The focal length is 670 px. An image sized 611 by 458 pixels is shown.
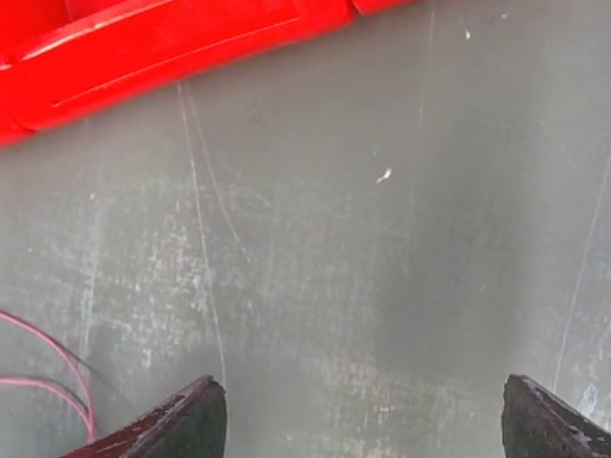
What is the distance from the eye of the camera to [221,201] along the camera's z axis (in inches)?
10.20

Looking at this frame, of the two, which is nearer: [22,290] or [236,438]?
[236,438]

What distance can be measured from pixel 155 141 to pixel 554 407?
0.637 ft

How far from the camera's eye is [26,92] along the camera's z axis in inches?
9.23

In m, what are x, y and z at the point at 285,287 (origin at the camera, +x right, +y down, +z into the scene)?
(-0.007, 0.022, 0.252)

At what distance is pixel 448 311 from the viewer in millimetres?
233

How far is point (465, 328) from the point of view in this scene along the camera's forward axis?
231 millimetres

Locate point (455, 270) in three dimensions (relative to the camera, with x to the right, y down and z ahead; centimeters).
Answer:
(5.3, 1.5, 23.2)

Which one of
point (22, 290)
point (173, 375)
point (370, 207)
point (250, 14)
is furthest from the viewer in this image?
point (22, 290)

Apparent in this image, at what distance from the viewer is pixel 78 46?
22.3 cm

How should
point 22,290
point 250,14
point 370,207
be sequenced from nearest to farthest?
point 250,14 < point 370,207 < point 22,290

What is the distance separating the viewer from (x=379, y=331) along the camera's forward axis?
24.1cm

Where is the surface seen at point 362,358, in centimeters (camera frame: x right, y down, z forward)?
(2.1, 4.8, 24.3)

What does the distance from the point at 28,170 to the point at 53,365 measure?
0.080 metres

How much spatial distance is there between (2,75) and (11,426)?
0.496 feet

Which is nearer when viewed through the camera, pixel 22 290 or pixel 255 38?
pixel 255 38

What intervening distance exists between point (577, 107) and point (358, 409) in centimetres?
13.2

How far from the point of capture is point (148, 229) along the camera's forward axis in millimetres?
269

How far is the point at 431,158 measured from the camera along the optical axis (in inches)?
9.20

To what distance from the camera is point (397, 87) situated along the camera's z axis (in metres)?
0.237

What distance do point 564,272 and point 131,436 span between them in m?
0.164

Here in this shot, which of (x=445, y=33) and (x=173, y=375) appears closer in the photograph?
(x=445, y=33)

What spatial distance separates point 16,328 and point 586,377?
230 mm
